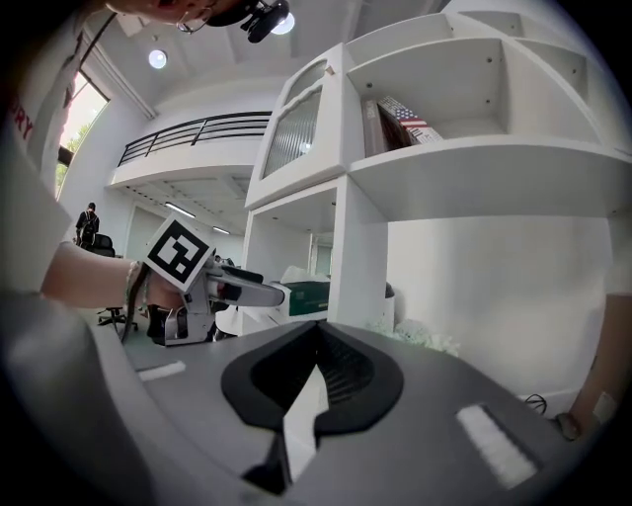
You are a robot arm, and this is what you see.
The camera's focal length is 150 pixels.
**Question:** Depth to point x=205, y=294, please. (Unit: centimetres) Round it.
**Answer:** 15 centimetres.

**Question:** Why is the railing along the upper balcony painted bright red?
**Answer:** The balcony railing isn't red; it's black.

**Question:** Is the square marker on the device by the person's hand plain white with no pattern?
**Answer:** No, the marker has a black-and-white blocky pattern on it.

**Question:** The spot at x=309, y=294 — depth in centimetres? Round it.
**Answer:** 26 centimetres.

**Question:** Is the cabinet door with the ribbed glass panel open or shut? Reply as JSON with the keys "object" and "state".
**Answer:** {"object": "cabinet door with ribbed glass", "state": "shut"}

